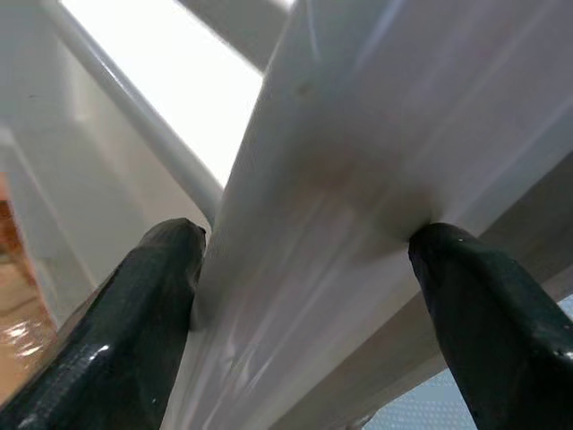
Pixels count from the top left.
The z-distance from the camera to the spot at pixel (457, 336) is 0.08 m.
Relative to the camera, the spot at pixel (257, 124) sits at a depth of 0.07 m.
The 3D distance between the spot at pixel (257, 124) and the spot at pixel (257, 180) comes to 0.01 m.
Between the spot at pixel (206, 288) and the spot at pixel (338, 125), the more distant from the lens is the spot at pixel (206, 288).
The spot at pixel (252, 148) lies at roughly 0.07 m from the camera.
